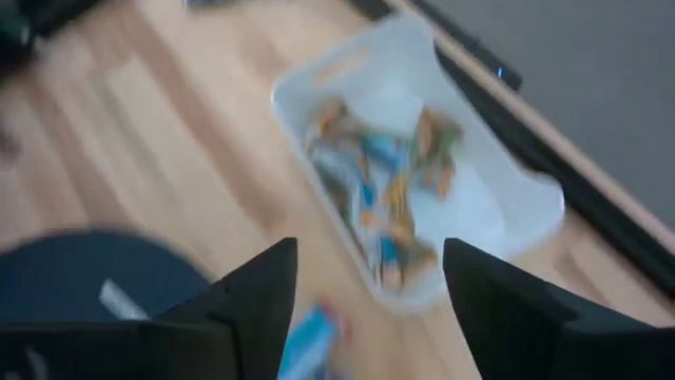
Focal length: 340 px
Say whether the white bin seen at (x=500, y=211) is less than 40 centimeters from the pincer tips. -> Yep
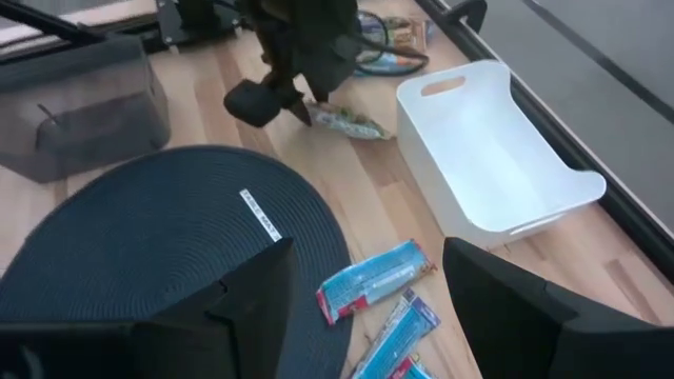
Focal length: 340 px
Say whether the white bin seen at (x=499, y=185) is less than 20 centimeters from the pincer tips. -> Nope
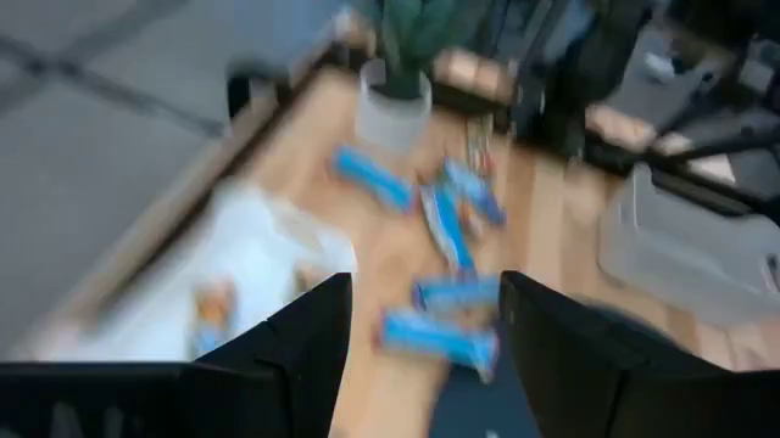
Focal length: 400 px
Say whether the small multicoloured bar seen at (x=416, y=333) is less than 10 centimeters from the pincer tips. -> Nope
